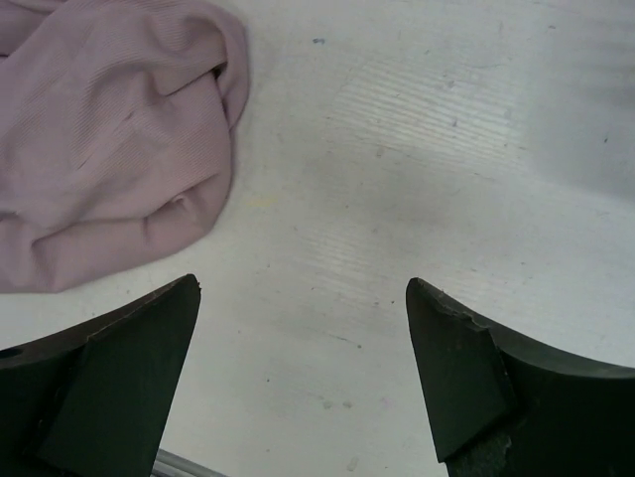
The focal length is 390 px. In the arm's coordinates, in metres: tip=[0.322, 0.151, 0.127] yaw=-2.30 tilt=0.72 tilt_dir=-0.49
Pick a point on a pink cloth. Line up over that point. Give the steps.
Pink cloth: at (117, 113)
Where the gripper would land: (345, 237)
Error right in the picture ~ -0.132 m
Error up in the picture ~ 0.077 m
Picture right, in the arm's axes = (cos(yaw), sin(yaw)) = (cos(-2.30), sin(-2.30)) = (-0.666, -0.746)
Picture up, in the arm's axes = (-sin(yaw), cos(yaw)) = (0.746, -0.666)
Move = error right * picture right + error up * picture up = -0.132 * (-0.666, -0.746) + 0.077 * (0.746, -0.666) = (0.145, 0.047) m
Goal = tip + move = (0.322, 0.151) + (0.145, 0.047) = (0.467, 0.198) m
Distance to move = sqrt(0.145**2 + 0.047**2) = 0.152 m
Lined up before the move (within 0.02 m)? 0.152 >= 0.02, so no
